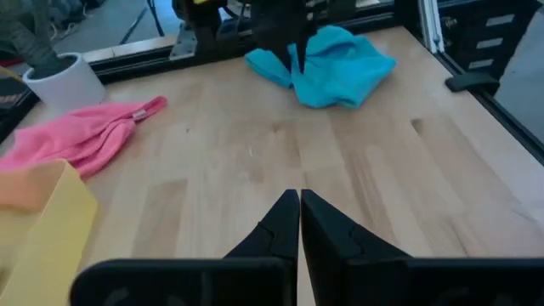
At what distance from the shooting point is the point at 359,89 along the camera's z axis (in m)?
0.367

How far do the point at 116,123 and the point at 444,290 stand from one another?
46.0cm

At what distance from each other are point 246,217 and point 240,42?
1.196ft

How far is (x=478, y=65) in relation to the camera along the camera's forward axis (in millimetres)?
561

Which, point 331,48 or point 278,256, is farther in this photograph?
point 331,48

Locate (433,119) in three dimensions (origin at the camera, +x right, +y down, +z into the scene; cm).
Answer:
(19.6, -4.5, 33.6)

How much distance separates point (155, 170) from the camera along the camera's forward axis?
1.169ft

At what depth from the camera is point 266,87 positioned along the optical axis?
1.451ft

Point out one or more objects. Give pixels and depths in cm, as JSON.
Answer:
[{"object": "towel", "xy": [357, 72], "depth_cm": 39.0}]

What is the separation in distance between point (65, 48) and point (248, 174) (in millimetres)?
3498

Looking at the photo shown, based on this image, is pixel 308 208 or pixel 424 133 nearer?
pixel 308 208

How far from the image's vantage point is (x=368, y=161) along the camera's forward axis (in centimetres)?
30.9

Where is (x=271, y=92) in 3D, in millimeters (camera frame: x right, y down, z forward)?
(-4, -99, 433)

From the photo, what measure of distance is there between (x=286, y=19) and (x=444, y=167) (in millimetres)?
230

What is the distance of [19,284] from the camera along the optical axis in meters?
0.219

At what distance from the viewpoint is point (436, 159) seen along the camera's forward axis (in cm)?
29.7

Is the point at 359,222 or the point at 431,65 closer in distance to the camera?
the point at 359,222

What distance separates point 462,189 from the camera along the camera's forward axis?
267 millimetres
